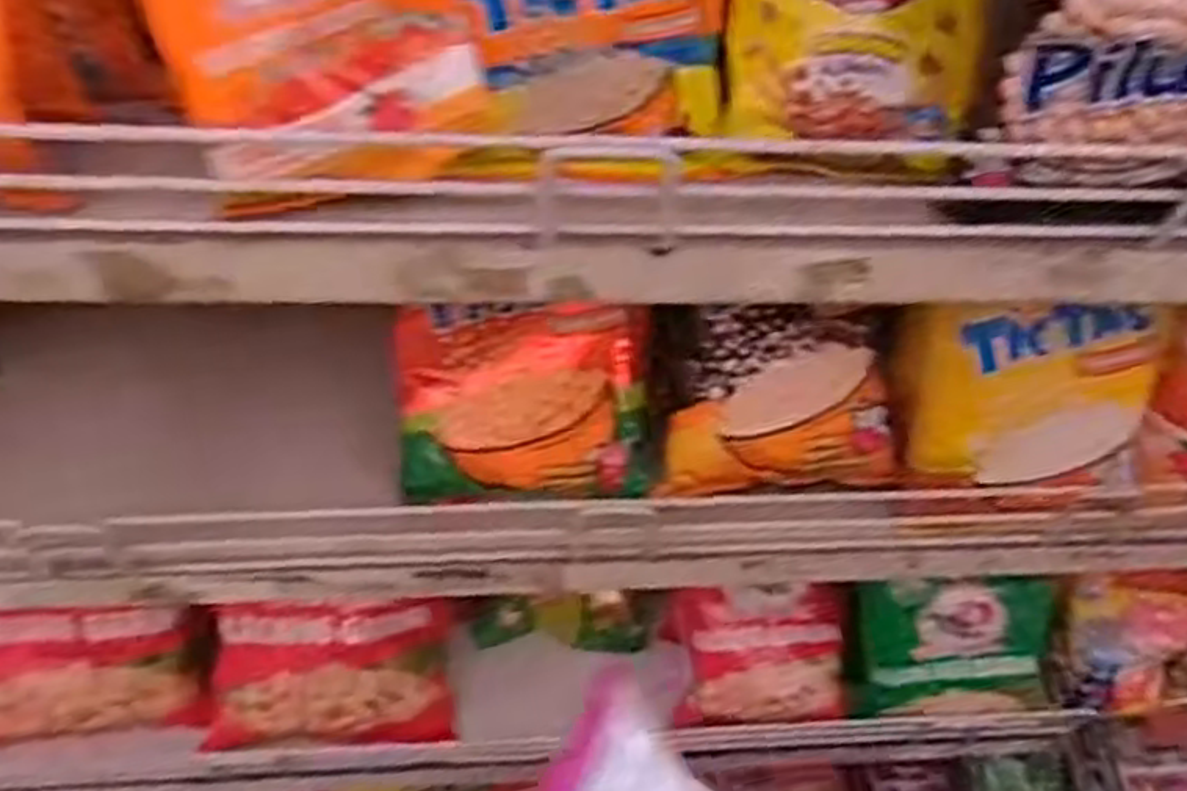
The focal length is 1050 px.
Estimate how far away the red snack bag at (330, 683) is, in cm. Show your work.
Endpoints: (211, 680), (451, 673)
True size ~ 15.2 cm
Size in the image = sqrt((451 - 211)**2 + (680 - 673)**2) = 240 px
Distance from the camera = focal length * true size / size in the image = 1050 * 15.2 / 240 = 66.5 cm
